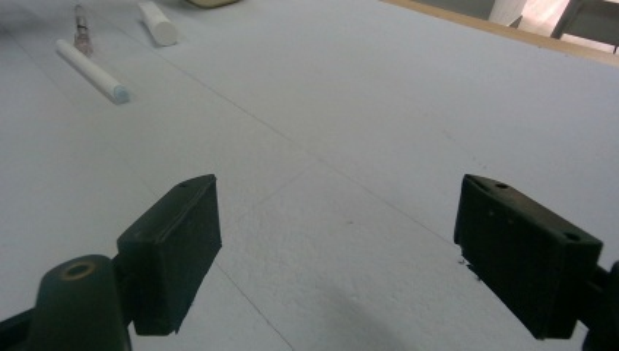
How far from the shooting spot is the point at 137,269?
64 millimetres

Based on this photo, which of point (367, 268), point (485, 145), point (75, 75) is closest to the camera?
point (367, 268)

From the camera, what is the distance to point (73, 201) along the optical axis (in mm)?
184

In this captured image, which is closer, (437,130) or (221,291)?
(221,291)

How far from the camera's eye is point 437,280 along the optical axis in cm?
15.2

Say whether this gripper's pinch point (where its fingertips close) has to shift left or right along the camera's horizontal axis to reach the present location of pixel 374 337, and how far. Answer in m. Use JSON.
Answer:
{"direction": "right", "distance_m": 0.019}

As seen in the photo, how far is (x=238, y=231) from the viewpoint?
0.557 feet

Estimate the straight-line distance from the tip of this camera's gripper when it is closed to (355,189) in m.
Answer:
0.083

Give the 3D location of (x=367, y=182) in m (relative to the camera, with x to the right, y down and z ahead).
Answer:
(0.036, 0.004, 0.197)

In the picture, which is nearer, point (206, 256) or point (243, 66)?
point (206, 256)

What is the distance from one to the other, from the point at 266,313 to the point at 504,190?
106mm

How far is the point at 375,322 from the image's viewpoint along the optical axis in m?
0.137

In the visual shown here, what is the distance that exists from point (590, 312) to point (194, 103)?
0.259 m

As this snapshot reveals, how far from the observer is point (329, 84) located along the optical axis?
0.279m

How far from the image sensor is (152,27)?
1.057ft

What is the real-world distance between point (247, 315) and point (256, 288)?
12mm

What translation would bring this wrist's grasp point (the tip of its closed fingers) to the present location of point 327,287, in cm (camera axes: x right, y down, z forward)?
(0.0, 4.6, 3.6)

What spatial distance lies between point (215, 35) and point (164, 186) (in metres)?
0.227

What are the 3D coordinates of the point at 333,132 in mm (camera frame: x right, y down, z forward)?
(18, -31, 232)

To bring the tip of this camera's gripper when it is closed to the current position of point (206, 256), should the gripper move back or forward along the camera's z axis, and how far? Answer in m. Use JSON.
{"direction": "back", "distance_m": 0.025}

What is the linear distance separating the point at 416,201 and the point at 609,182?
0.126 metres

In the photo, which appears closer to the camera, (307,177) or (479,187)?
(479,187)

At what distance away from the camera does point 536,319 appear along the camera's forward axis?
0.229ft

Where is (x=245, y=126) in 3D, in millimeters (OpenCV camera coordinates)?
(-47, -36, 235)

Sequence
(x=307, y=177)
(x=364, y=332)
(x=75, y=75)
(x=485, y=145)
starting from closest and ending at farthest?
(x=364, y=332) → (x=307, y=177) → (x=485, y=145) → (x=75, y=75)

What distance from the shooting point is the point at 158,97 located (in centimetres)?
26.3
